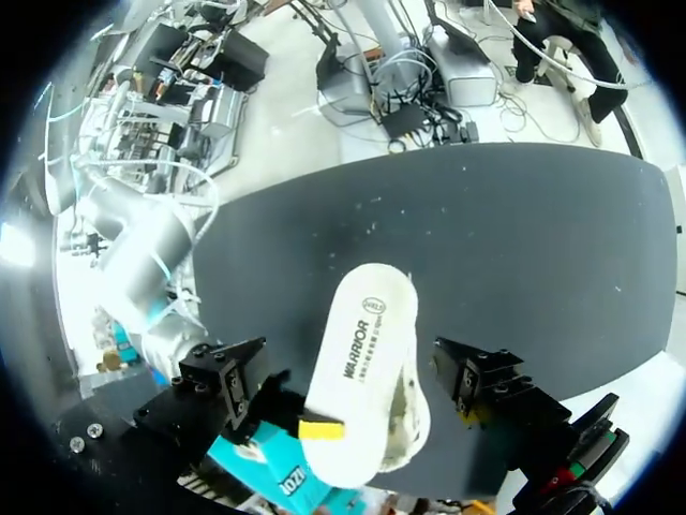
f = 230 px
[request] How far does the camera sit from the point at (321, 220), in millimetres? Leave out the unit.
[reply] 341
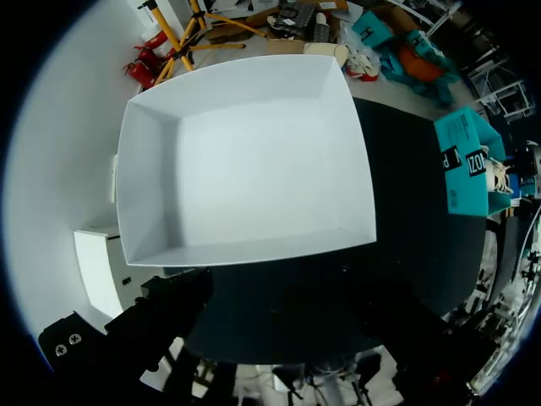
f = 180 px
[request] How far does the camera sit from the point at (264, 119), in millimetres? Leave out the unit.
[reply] 340
